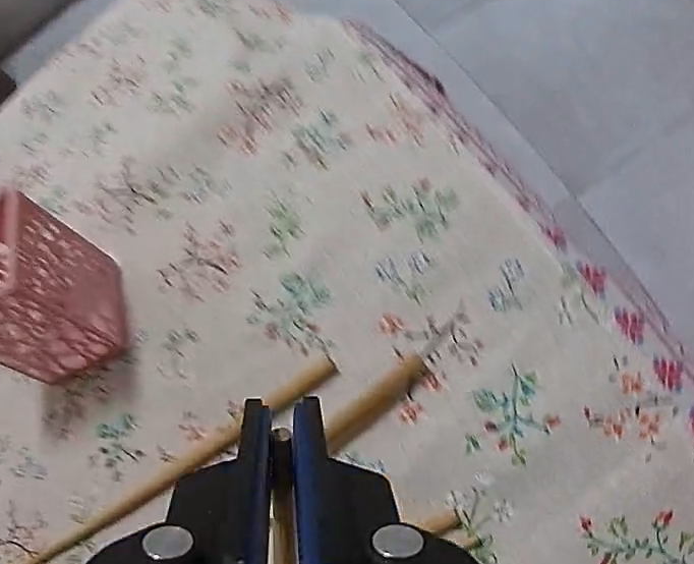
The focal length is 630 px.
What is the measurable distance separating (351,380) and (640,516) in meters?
0.15

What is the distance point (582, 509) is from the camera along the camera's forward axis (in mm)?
240

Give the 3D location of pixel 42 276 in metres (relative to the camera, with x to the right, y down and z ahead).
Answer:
(-0.162, -0.002, 0.307)

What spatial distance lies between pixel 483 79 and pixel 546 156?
0.13 metres

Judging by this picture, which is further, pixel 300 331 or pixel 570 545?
pixel 300 331

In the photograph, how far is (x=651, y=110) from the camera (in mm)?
590

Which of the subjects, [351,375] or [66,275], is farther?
[66,275]

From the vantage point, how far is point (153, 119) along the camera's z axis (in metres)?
0.43

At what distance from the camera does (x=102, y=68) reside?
0.48 metres

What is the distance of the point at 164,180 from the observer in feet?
1.32

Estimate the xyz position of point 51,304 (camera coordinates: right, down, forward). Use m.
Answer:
(-0.157, 0.013, 0.309)

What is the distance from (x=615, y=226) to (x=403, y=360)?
1.181ft

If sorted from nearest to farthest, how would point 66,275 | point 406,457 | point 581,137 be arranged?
point 406,457, point 66,275, point 581,137

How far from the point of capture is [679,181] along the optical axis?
551 millimetres

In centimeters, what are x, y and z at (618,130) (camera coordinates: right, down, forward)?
(28.5, -15.4, 59.7)

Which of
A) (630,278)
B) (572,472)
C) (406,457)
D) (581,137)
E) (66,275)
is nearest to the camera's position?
(572,472)

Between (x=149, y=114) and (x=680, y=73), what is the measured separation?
1.800 ft

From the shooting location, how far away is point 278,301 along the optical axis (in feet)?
1.10

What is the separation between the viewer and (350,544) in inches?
2.99

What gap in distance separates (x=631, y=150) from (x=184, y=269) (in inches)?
18.12

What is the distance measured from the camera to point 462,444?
0.891ft

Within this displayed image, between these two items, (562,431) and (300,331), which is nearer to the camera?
(562,431)

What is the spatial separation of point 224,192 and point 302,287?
0.09 metres
